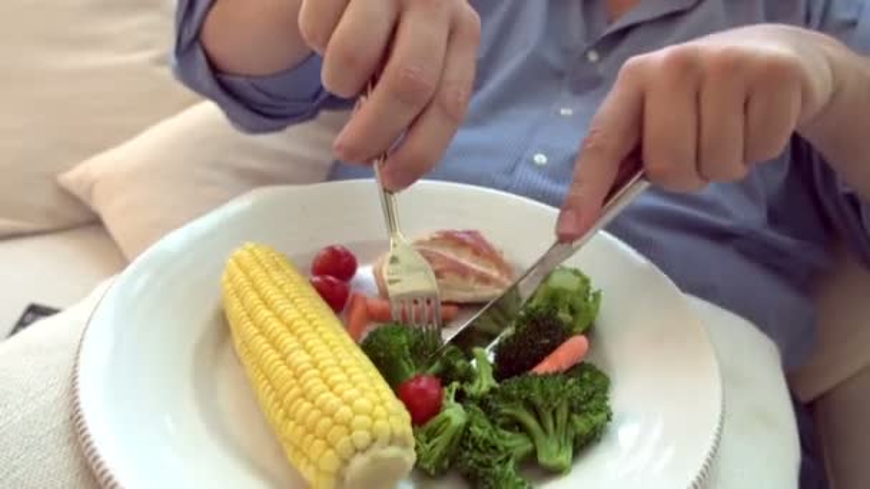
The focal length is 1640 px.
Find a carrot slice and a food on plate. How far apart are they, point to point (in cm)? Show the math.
Carrot slice: at (387, 316), depth ≈ 79.2 cm
Food on plate: at (460, 266), depth ≈ 80.7 cm
Difference in the image plane ≈ 4.3 cm
Depth difference = 80.7 - 79.2 = 1.5 cm
Straight-line distance = √(difference in the image plane² + depth difference²) = √(4.3² + 1.5²) = 4.6 cm
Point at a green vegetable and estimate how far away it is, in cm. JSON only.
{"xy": [554, 412], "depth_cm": 71.6}
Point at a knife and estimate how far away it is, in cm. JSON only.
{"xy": [544, 266], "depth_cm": 77.6}
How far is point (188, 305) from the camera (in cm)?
78.5
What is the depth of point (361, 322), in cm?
78.9
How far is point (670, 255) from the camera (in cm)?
86.9
